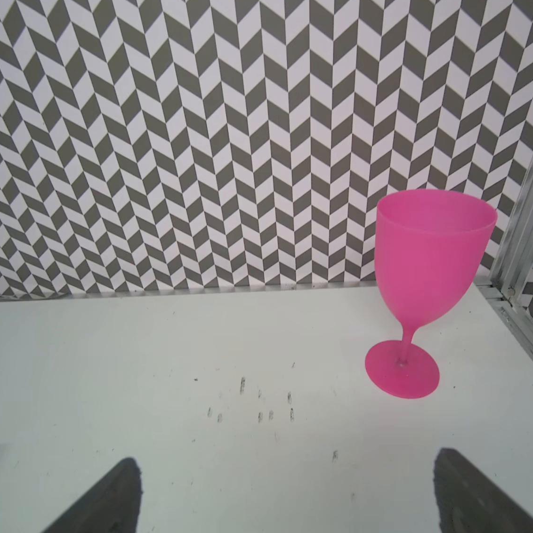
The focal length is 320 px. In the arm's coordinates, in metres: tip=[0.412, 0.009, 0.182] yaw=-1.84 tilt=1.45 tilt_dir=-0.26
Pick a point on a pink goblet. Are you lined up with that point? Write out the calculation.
Pink goblet: pixel (422, 278)
Where the gripper would land if lowered straight down: below the picture
Error right in the picture ≈ 0.119 m
Error up in the picture ≈ 0.153 m
Picture right, in the arm's axes = (cos(yaw), sin(yaw)) = (cos(-1.84), sin(-1.84)) = (-0.266, -0.964)
Picture up, in the arm's axes = (-sin(yaw), cos(yaw)) = (0.964, -0.266)
Move = error right × picture right + error up × picture up = 0.119 × (-0.266, -0.964) + 0.153 × (0.964, -0.266) = (0.116, -0.155) m
New position = tip + move = (0.412, 0.009) + (0.116, -0.155) = (0.528, -0.146) m
Distance to move = √(0.116² + (-0.155)²) = 0.194 m
Lined up (within 0.02 m)? 0.194 ≥ 0.02, so no
